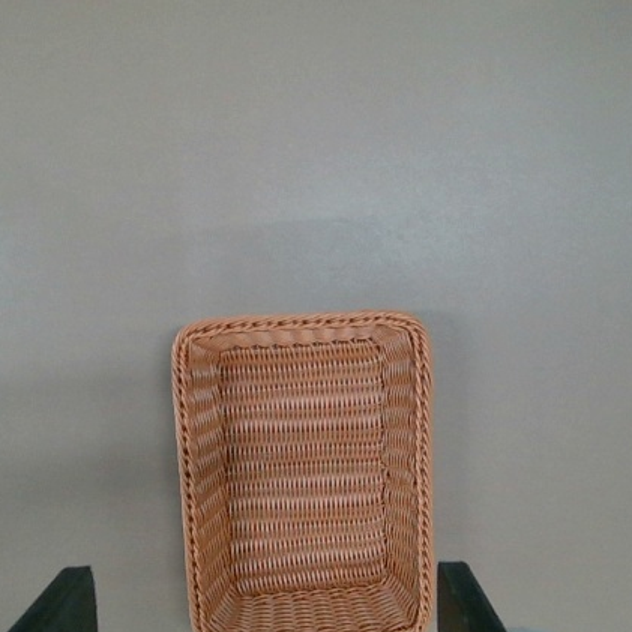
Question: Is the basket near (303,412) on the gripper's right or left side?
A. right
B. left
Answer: A

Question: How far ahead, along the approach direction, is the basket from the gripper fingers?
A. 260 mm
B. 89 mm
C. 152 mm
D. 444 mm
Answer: D

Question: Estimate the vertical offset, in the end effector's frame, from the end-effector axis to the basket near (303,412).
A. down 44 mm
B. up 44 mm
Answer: A

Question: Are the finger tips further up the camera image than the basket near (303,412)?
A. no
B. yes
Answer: A

